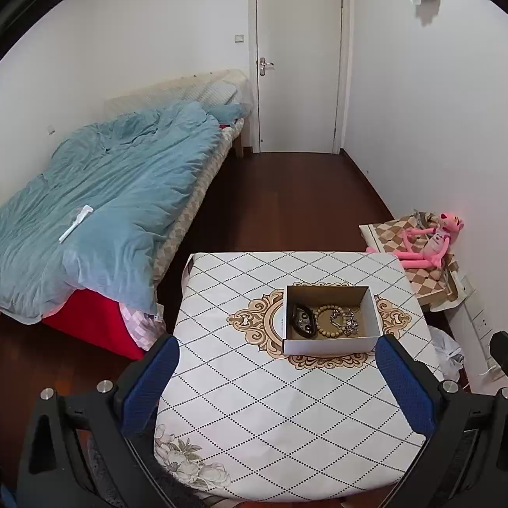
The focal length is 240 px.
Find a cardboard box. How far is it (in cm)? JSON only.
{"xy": [355, 297], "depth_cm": 49.3}
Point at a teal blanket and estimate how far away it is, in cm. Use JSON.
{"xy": [136, 166], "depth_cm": 83.9}
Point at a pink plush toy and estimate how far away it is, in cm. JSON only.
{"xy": [448, 228], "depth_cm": 79.0}
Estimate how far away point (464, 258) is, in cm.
76.3
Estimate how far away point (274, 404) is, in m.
0.37
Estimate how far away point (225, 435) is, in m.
0.33
